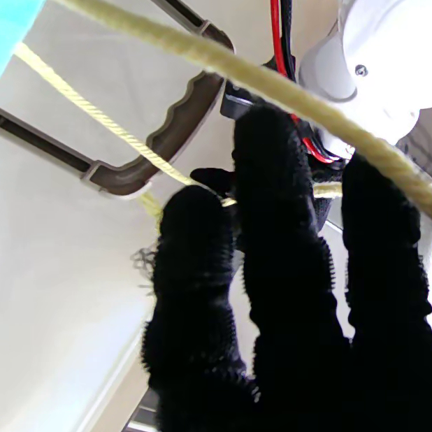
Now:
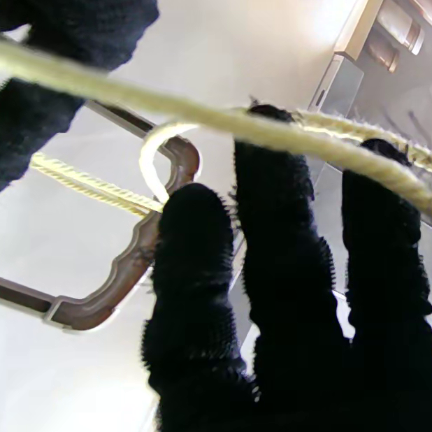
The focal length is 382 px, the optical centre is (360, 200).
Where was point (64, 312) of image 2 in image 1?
[101, 175]
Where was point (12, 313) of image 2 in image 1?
[24, 202]
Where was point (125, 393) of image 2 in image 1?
[128, 294]
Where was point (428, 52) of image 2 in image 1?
out of view
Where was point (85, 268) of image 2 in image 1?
hidden
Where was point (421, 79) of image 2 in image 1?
out of view
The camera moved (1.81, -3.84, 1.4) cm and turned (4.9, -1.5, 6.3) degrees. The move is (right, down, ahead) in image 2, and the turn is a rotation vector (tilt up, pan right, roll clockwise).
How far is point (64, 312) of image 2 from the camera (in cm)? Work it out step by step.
Match in image 1: (101, 175)
Lens distortion: small
With the camera's turn undone = (101, 175) rotated by (-4.9, 1.5, -6.3) degrees = (116, 235)
Shift in y = 235 - 312 = -77 px
Pixels from centre = 235 - 200 = 35 px
Depth = (focal length * move down - pixels from centre * move ahead) / shift = (382 * (-3.84) - 35 * 1.4) / (-77) = (-1466.88 - 49) / (-77) = -1515.88 / (-77) = 19.7 cm
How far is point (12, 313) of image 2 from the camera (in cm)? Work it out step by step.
Match in image 1: (24, 202)
Lens distortion: too large to triangulate
Depth ≈ 35.6 cm
